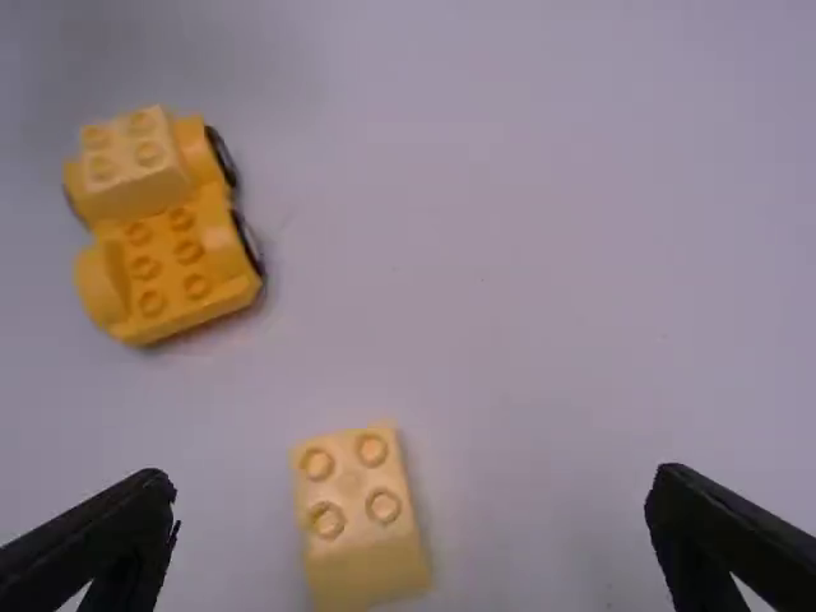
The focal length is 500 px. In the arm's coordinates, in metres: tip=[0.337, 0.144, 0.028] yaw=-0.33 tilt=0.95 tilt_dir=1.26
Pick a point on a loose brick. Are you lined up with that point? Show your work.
Loose brick: at (364, 520)
Going straight down, the gripper lands at: (420, 522)
Error right in the image ≈ -0.016 m
Error up in the image ≈ 0.001 m
Image right, in the arm's axes = (cos(yaw), sin(yaw)) = (cos(-0.33), sin(-0.33)) = (0.946, -0.324)
Image up, in the arm's axes = (-sin(yaw), cos(yaw)) = (0.324, 0.946)
Move = error right * image right + error up * image up = -0.016 * (0.946, -0.324) + 0.001 * (0.324, 0.946) = (-0.015, 0.006) m
Target = tip + move = (0.337, 0.144) + (-0.015, 0.006) = (0.322, 0.150) m
Length of the move = sqrt((-0.015)^2 + 0.006^2) = 0.016 m
Lined up (within 0.02 m)? 0.016 < 0.02, so yes
